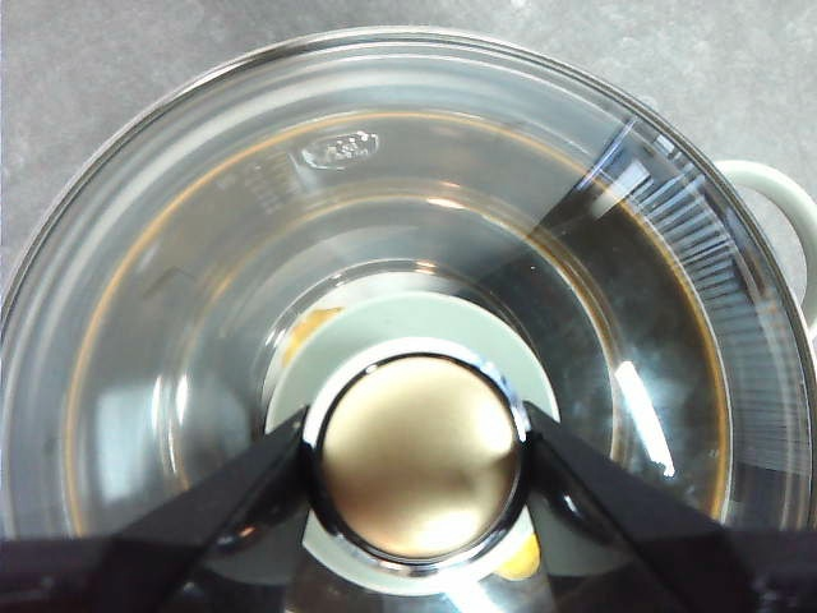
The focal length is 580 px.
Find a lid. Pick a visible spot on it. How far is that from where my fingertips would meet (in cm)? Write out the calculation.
Where the fingertips would meet: at (417, 424), depth ≈ 13.3 cm
Lid: at (347, 171), depth ≈ 19.1 cm
Forward = object depth - fingertip depth = 19.1 - 13.3 = 5.8 cm
Right of the fingertips ≈ -2.3 cm
Down from the fingertips ≈ -7.1 cm
Distance = √(forward² + right² + down²) = √(5.8² + (-2.3)² + (-7.1)²) = 9.5 cm
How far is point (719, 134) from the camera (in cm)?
32.3
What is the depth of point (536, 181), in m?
0.20
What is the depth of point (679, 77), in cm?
32.5
